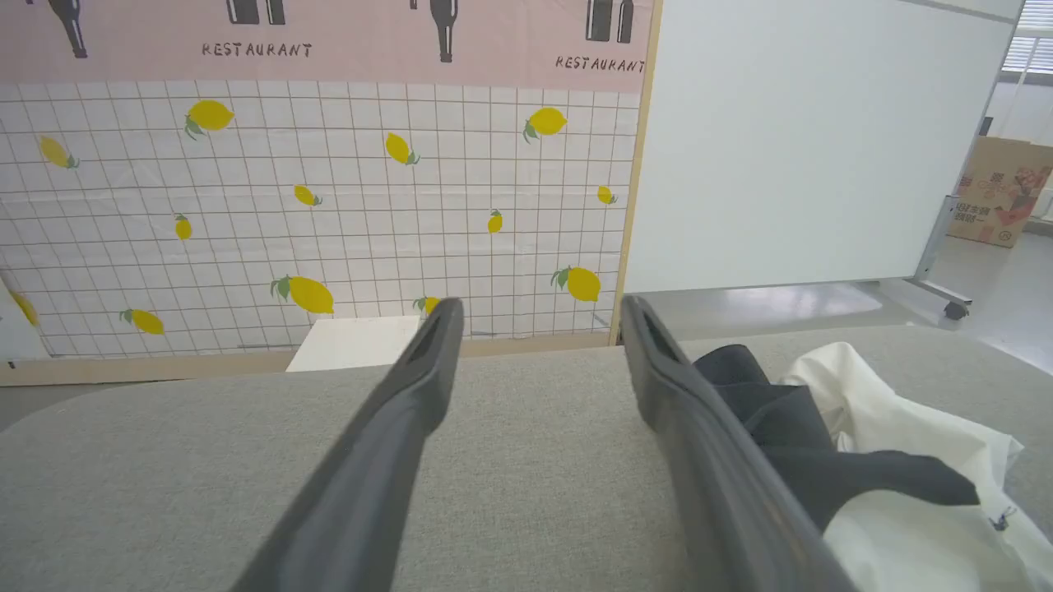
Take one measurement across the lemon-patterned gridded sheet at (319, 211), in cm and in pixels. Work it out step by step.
Physical size ≈ 47.1 cm
Endpoints: (319, 81), (319, 317)
Size in pixels = 317 - 81 = 236 px
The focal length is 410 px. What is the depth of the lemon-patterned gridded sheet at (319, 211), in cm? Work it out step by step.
Distance = focal length × physical size / size in pixels = 410 × 47.1 / 236 = 81.8 cm
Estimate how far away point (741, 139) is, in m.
1.049
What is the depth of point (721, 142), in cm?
104.4
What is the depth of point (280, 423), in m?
0.324
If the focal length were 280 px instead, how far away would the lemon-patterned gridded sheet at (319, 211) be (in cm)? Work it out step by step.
Distance = focal length × physical size / size in pixels = 280 × 47.1 / 236 = 55.9 cm
